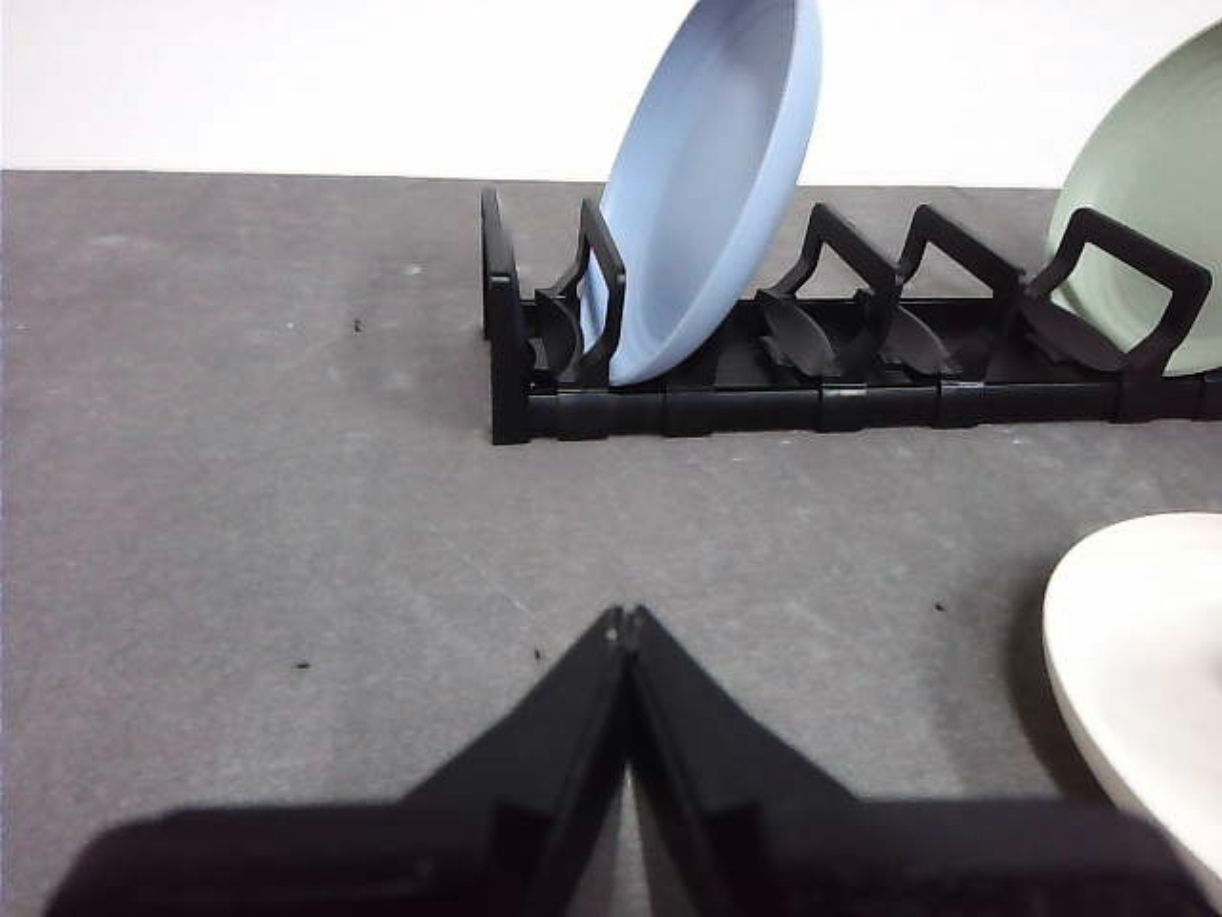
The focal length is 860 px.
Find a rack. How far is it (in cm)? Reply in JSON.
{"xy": [875, 358], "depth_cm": 41.8}
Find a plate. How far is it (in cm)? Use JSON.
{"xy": [697, 191], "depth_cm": 42.0}
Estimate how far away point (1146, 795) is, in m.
0.225
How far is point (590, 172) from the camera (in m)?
0.710
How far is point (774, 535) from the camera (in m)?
0.342
